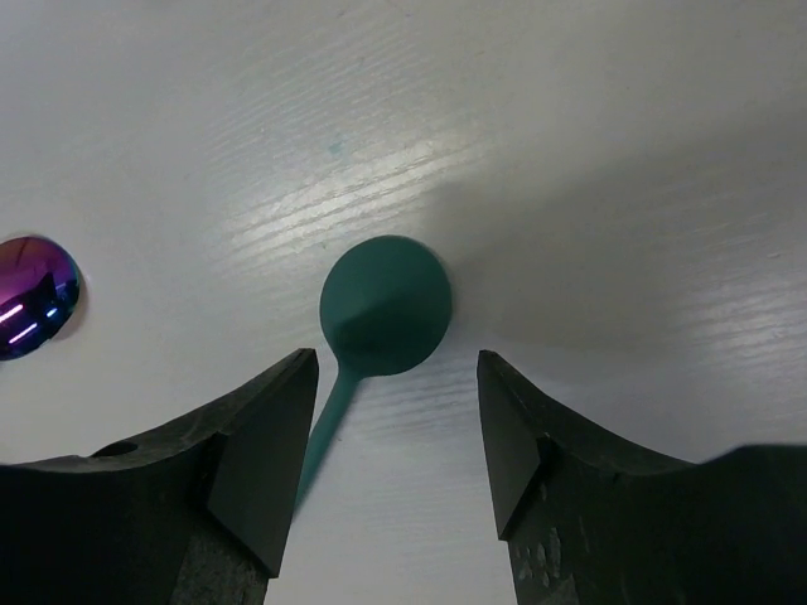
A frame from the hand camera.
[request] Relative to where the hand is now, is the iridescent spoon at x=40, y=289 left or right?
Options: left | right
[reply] left
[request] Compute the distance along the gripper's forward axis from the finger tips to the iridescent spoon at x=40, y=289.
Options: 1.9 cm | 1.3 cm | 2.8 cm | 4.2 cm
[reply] 4.2 cm
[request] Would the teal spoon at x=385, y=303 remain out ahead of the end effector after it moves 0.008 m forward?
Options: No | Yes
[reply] Yes
